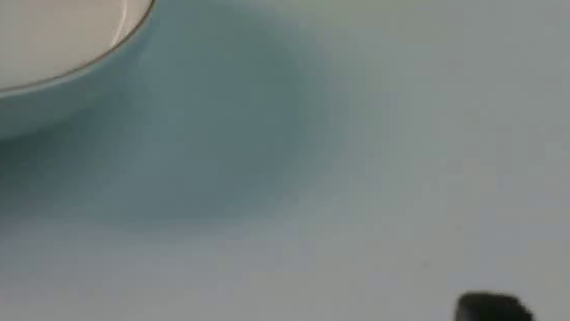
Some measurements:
- closer one (the point at (64, 230), the point at (558, 38)): the point at (64, 230)
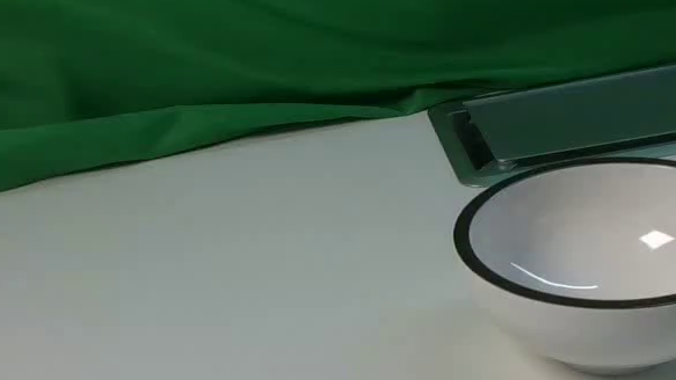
- closer one (the point at (622, 338), the point at (9, 365)): the point at (622, 338)
